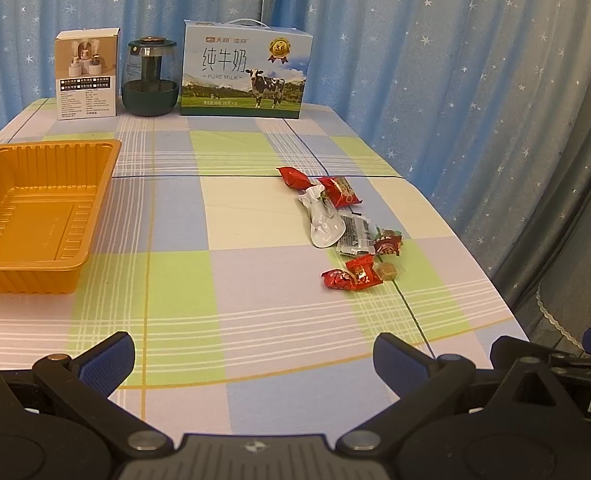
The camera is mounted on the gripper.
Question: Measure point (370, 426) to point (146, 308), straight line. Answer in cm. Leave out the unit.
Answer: 32.0

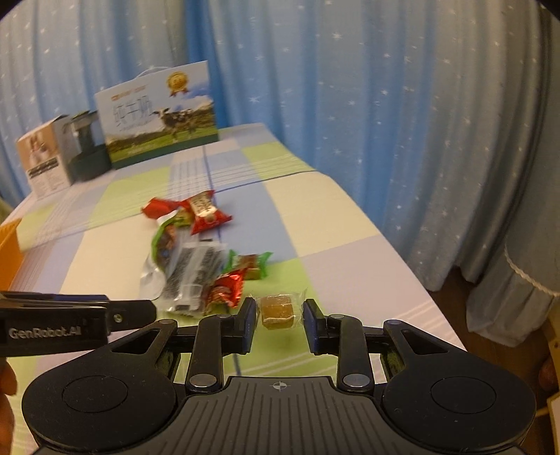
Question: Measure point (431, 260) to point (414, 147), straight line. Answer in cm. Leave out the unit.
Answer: 50.9

